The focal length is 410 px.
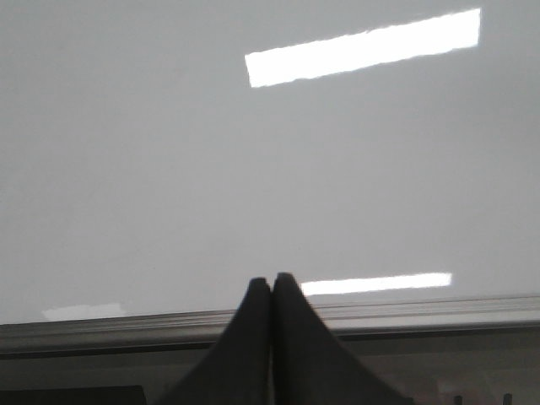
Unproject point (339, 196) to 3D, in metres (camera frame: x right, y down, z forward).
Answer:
(0.050, 0.002, 0.311)

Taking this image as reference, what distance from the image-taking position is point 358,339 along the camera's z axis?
0.955ft

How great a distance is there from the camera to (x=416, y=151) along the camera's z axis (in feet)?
1.01

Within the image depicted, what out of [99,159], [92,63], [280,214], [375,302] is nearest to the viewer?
[375,302]

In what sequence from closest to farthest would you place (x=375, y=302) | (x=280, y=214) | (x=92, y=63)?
(x=375, y=302) → (x=280, y=214) → (x=92, y=63)

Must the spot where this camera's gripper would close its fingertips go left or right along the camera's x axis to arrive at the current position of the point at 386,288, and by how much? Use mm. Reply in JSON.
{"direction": "right", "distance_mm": 79}

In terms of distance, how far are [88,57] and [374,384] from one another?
1.290ft

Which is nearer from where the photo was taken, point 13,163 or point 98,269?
point 98,269

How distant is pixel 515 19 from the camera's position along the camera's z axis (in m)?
0.32

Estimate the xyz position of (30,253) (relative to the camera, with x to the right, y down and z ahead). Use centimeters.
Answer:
(-19.8, 4.9, 34.0)

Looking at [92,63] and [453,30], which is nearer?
[453,30]

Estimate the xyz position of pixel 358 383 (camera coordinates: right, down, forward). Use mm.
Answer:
(13, 30, 66)

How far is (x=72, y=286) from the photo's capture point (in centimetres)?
32.7

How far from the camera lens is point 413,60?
326mm

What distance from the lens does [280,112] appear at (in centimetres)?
33.4

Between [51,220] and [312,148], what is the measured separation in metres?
0.22

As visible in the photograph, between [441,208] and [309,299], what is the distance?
0.12 metres

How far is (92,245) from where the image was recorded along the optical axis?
1.093ft

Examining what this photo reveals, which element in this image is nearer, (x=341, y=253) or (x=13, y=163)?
(x=341, y=253)

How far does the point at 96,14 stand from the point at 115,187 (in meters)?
0.17

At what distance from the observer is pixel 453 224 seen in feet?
0.96

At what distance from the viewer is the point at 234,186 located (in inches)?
12.82

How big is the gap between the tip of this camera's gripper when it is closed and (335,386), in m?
0.05

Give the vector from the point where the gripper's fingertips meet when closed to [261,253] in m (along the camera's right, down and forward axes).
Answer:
(-0.010, 0.013, 0.193)

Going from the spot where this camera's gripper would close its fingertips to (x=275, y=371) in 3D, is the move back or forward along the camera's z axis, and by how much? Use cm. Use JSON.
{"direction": "back", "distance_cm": 2.1}

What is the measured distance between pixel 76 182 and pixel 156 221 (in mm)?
81

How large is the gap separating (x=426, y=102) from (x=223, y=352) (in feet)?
0.95
